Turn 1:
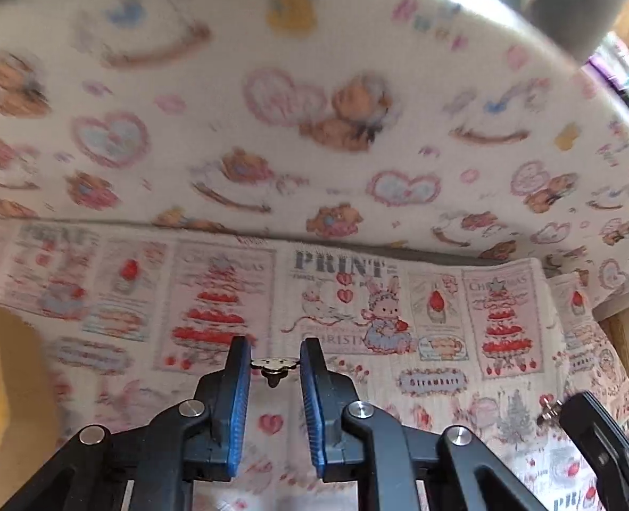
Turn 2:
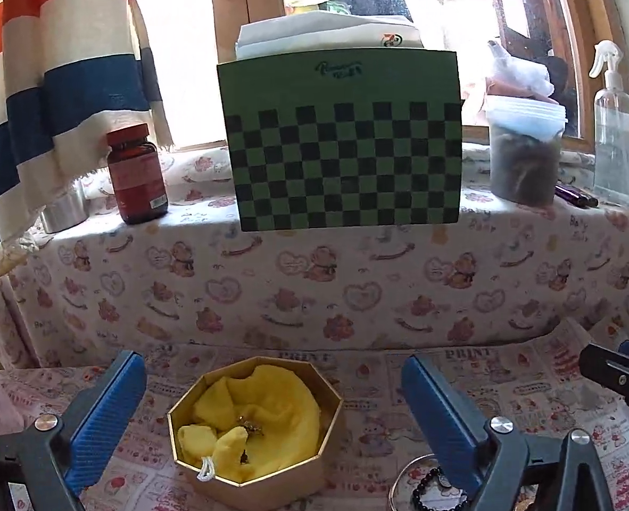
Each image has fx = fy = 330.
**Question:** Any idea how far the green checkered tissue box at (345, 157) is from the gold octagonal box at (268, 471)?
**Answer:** ~21.5 cm.

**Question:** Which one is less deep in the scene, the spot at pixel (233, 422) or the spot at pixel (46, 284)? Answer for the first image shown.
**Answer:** The spot at pixel (233, 422).

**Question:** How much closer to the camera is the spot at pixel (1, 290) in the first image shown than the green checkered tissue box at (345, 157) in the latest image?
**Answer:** 10.2 cm.

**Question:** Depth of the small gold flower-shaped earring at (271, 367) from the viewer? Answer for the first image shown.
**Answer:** ~13.0 cm.

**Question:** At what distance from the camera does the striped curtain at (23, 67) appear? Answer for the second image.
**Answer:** ~16.5 cm.

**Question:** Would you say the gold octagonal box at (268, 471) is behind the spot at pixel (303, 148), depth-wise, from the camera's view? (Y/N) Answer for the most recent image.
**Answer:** N.

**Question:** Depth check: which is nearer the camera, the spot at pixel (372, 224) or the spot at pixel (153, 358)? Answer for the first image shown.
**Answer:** The spot at pixel (153, 358).

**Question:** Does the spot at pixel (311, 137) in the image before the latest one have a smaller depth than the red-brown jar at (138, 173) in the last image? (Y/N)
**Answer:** Y.

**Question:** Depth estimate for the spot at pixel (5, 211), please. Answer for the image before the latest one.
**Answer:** ~13.7 cm.

